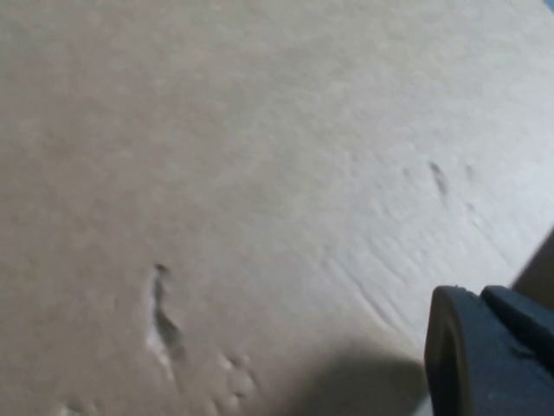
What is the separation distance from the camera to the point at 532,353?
0.088m

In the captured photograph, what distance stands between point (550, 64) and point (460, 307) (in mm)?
133

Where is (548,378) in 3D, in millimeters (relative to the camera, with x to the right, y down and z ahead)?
(42, 25, 80)

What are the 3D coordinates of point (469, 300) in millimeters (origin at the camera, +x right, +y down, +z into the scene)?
(40, 17, 108)

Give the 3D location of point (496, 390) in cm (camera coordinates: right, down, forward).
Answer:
(3.2, 2.5, 7.5)

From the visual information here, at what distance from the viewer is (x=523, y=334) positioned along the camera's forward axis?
9.3cm

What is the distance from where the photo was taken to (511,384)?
77 mm

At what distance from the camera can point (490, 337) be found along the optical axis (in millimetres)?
91

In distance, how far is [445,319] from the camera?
0.104 m

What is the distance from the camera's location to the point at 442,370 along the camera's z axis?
105 millimetres

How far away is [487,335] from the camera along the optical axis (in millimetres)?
92

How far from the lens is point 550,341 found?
0.089m

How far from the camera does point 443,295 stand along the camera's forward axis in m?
0.111
